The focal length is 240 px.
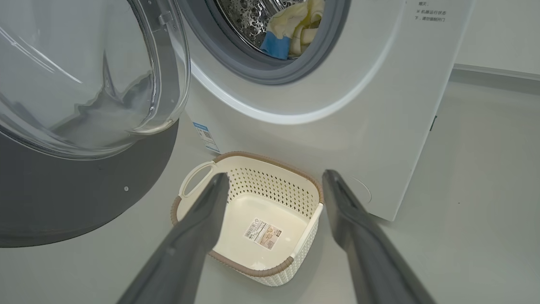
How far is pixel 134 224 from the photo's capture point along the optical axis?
2.167 ft

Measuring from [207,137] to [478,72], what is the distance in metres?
0.939

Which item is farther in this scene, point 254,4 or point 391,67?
point 254,4

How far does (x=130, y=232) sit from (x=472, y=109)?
108.1cm

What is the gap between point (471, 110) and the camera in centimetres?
72.2

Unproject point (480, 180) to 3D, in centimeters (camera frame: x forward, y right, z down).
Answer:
(55.2, 50.9, 7.0)

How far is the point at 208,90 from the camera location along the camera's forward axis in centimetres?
54.8

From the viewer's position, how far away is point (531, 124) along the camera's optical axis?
640mm

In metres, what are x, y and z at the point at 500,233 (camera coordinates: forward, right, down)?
(0.462, 0.474, 0.169)

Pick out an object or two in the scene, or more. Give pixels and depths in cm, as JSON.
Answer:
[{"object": "basket", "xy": [272, 186], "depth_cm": 58.6}, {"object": "clothes", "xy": [294, 24], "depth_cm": 47.3}]

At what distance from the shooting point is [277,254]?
0.515 m

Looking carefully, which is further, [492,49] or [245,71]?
[492,49]

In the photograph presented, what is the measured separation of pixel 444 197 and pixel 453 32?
1.480 feet

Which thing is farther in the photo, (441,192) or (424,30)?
(441,192)

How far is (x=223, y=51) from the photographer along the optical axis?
0.463 m

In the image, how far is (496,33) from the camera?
647mm

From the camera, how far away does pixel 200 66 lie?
526mm

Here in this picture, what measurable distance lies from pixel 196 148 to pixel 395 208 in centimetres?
64.6
